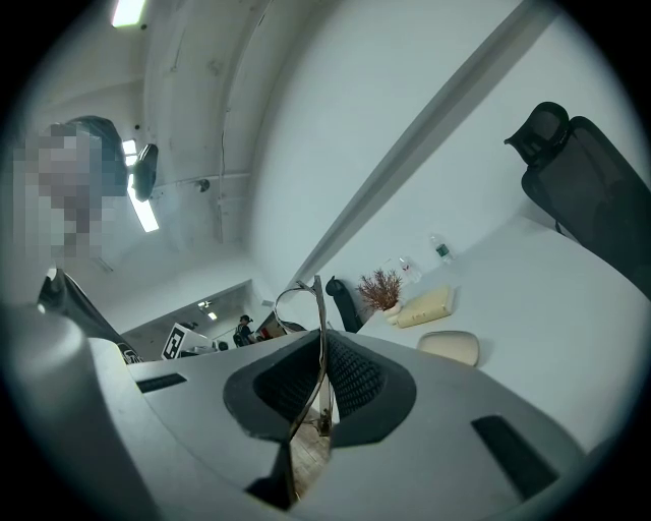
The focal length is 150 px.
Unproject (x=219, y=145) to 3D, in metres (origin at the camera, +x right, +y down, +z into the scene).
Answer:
(-1.346, -1.419, 1.431)

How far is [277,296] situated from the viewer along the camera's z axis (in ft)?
8.524

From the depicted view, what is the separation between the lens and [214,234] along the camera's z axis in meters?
2.668

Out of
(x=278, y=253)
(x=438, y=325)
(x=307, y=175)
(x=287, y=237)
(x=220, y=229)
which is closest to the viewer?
(x=438, y=325)

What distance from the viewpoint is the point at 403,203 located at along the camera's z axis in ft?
2.991

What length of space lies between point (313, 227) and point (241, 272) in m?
2.124

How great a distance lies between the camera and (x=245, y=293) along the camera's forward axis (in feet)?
13.827

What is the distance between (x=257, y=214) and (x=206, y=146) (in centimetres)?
114.7

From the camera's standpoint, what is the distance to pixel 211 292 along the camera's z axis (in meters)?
2.304

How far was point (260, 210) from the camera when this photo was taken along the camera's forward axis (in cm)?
201.2

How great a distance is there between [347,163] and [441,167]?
588 mm

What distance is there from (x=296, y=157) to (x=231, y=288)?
247.8 cm

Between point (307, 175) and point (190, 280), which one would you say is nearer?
point (307, 175)

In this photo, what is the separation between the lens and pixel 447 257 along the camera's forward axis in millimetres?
768

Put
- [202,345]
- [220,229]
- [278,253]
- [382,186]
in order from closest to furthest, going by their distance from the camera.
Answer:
[202,345] → [382,186] → [278,253] → [220,229]

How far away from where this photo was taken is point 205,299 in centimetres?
226.9

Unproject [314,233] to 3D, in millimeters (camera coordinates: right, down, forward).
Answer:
(-109, -225, 1389)

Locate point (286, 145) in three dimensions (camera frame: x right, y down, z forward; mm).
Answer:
(-389, -1091, 1262)

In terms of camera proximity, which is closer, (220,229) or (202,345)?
(202,345)

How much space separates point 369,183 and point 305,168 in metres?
0.595

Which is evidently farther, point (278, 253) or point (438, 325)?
point (278, 253)

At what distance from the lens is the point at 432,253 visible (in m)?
0.871

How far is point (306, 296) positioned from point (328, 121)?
6.579 ft
